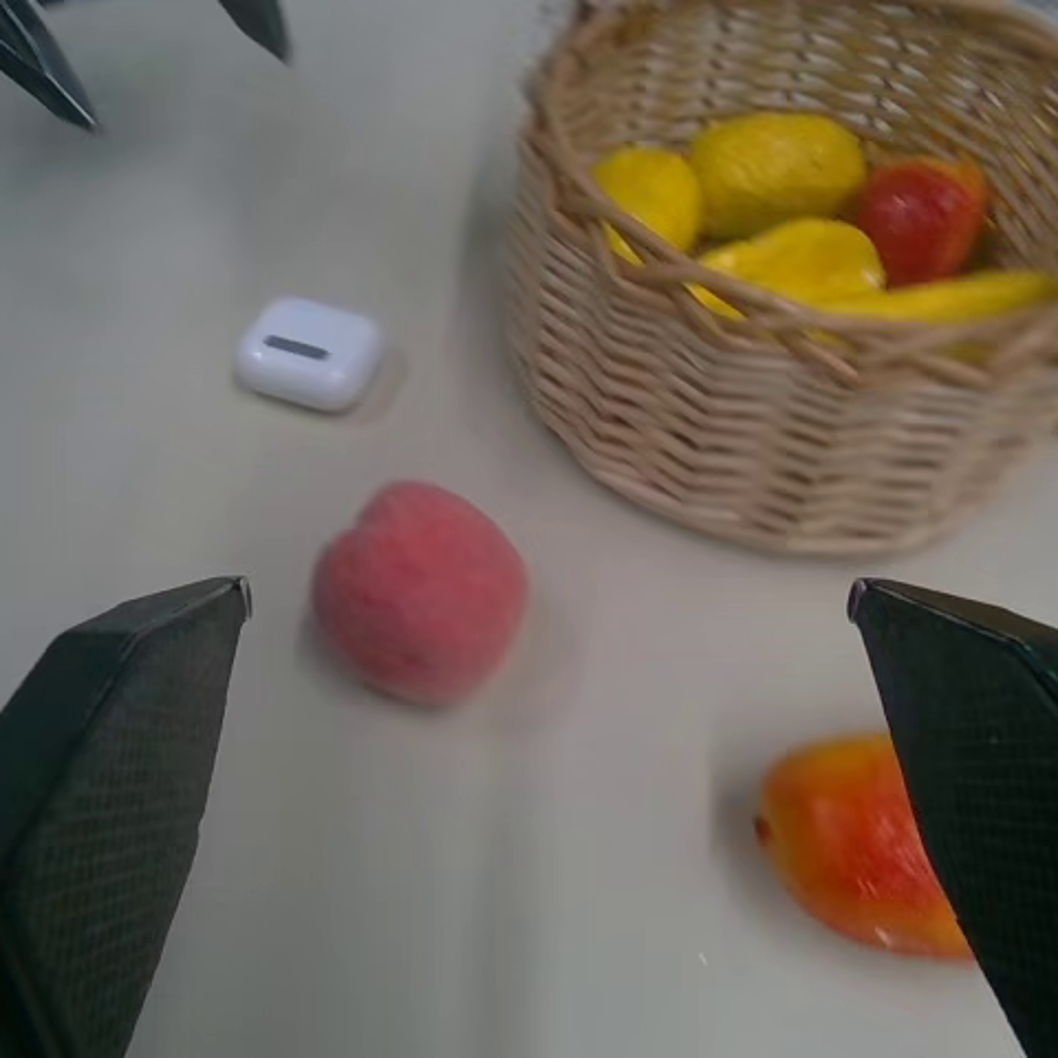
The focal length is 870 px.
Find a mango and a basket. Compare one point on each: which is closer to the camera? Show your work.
Mango: at (873, 847), depth ≈ 19.0 cm
Basket: at (792, 419), depth ≈ 23.9 cm
Comparison: 19.0 < 23.9
Closer: mango
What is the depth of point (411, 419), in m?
0.322
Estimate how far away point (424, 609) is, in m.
0.225
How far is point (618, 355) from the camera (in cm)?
26.0
